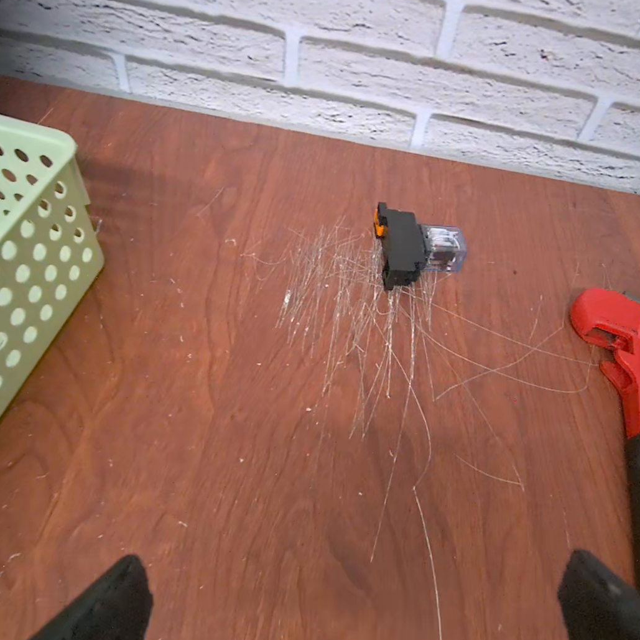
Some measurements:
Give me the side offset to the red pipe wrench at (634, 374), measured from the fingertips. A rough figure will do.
Something like 18 cm right.
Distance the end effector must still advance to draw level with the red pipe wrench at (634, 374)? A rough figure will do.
18 cm in the pointing direction.
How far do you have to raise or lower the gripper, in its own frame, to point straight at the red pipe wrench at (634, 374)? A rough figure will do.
Move the gripper 6 cm down.
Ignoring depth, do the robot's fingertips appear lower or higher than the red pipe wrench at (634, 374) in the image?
In the image, the robot's fingertips appear lower than the red pipe wrench at (634, 374).
